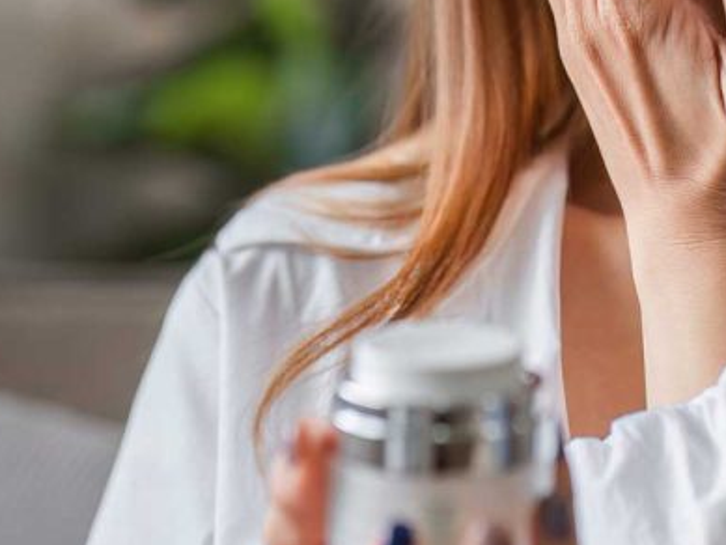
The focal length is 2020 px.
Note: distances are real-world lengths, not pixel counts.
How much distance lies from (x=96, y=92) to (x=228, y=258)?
6.84 ft

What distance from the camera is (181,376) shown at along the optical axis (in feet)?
3.47

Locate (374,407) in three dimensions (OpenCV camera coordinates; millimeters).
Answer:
(3, 38, 569)

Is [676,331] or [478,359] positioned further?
[676,331]

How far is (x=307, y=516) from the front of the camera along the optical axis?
2.00ft

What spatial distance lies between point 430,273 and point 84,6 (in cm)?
236

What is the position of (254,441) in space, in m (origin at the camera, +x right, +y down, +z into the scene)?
(-0.05, 0.08, 0.98)

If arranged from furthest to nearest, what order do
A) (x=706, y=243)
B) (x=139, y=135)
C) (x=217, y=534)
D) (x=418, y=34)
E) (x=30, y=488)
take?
(x=139, y=135) → (x=30, y=488) → (x=418, y=34) → (x=217, y=534) → (x=706, y=243)

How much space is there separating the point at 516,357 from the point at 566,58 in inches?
13.7

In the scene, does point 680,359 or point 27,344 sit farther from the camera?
point 27,344

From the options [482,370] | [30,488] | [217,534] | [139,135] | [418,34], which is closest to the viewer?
[482,370]

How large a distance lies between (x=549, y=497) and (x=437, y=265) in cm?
42

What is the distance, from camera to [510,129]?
107 cm

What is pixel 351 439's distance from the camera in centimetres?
58

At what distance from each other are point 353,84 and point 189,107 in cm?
24

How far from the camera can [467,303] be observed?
1030 mm

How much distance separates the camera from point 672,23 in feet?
2.80

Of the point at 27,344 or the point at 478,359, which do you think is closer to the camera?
the point at 478,359

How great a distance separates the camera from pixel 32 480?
5.04 ft

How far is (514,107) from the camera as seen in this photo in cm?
109

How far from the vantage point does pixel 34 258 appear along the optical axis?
3.16m

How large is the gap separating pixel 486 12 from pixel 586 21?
204mm

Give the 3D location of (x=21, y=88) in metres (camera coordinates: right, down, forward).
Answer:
(-0.49, -0.27, 3.05)
